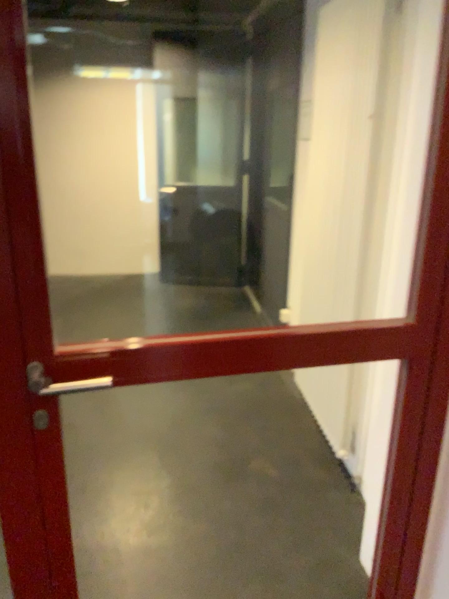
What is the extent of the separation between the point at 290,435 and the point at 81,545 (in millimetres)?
1200

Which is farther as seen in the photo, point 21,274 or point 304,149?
point 304,149

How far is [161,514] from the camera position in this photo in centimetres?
213

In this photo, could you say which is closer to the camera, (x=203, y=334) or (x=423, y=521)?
(x=203, y=334)

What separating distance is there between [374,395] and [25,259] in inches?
59.5

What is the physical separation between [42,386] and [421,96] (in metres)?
1.41

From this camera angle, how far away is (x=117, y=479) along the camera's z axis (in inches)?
92.1

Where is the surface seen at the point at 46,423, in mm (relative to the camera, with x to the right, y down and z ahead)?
(-388, 286, 1109)

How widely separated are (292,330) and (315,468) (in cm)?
153

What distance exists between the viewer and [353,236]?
223cm

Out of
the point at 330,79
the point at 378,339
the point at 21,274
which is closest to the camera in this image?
the point at 21,274

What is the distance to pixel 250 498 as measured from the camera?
88.4 inches

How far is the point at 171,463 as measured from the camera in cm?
247

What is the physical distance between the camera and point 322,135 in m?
2.27

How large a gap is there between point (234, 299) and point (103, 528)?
3.01 metres

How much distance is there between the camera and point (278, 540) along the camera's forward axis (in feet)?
6.63

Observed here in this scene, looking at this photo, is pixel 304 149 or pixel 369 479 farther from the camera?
pixel 304 149

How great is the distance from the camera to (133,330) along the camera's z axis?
403 centimetres

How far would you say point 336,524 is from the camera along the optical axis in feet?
6.91

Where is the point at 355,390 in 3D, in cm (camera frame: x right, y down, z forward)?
(59, 44, 226)

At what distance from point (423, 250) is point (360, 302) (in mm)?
947

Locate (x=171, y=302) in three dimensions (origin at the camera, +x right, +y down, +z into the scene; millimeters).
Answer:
(-510, 86, 4875)

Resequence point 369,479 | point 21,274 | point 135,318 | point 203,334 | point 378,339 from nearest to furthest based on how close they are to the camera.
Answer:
point 21,274, point 203,334, point 378,339, point 369,479, point 135,318
